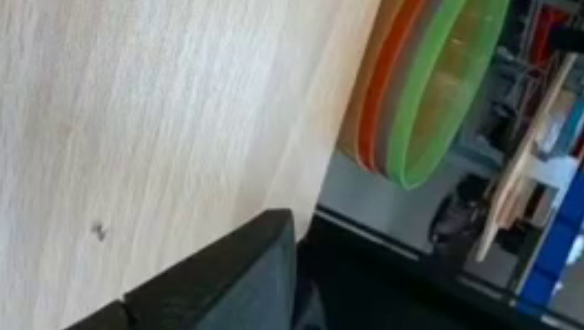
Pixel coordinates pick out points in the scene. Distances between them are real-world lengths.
- Distance (pixel (124, 165), pixel (262, 129)): 62 mm
- camera depth of pixel (310, 27): 226 mm
- depth of pixel (262, 129): 232 mm
- pixel (195, 277) distance from viewpoint: 84 mm
- viewer distance to pixel (124, 165): 179 mm
- pixel (96, 5) z-depth: 144 mm
- point-to-point distance pixel (195, 277)–pixel (96, 5): 79 mm
